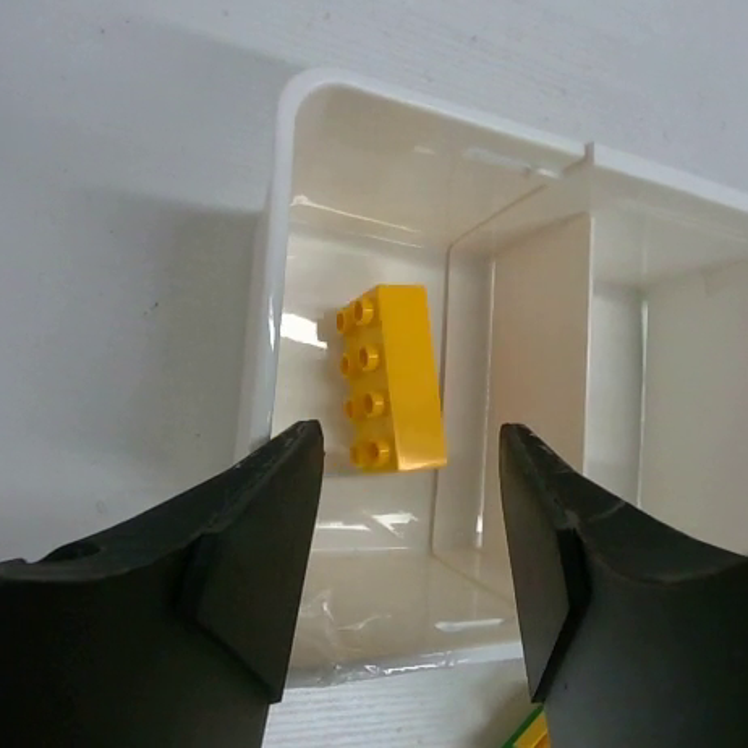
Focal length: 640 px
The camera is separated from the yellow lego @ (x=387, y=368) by 21.2 cm.
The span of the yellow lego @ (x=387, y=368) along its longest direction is 6.3 cm.
